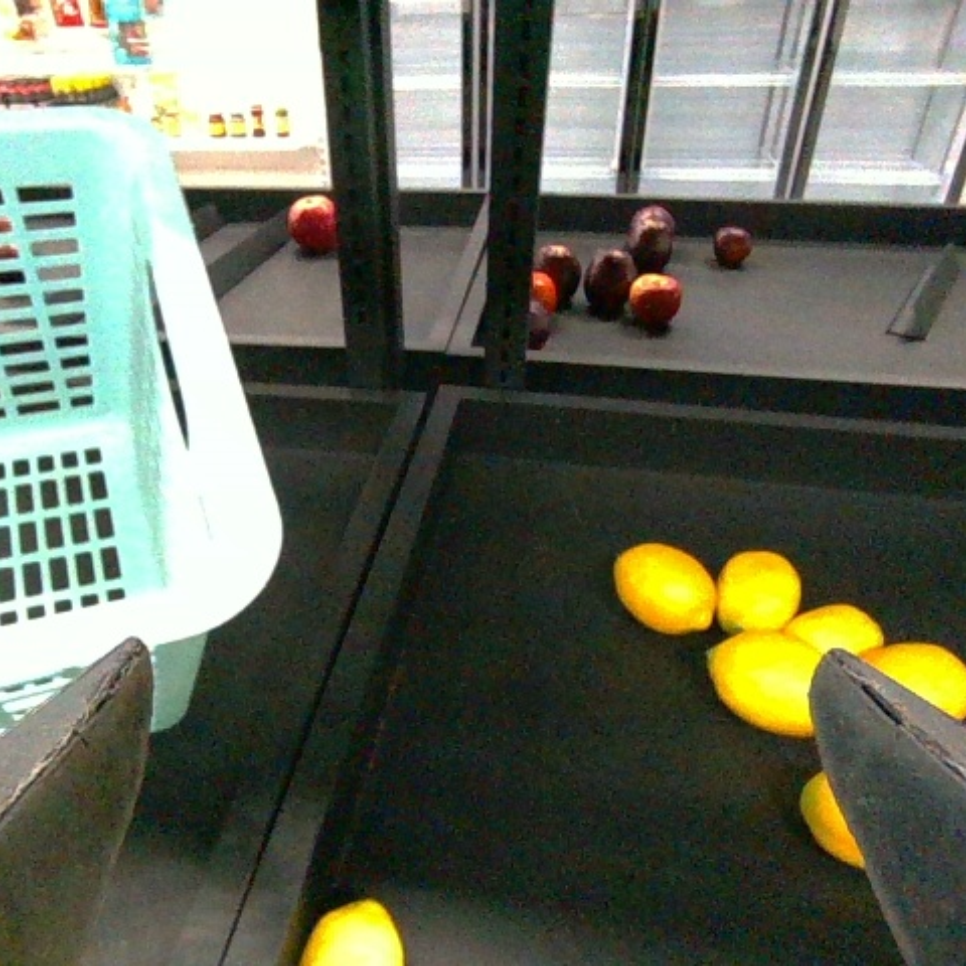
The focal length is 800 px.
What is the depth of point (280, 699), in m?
0.529
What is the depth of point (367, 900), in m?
0.471
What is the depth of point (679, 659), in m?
0.634
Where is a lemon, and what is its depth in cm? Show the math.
Location: (351, 936)
Endpoints: (312, 931), (399, 931)
Size in pixels = 399 - 312 = 87 px
Real size ≈ 4.7 cm
Depth = focal length * real size / size in pixels = 800 * 4.7 / 87 = 43.2 cm
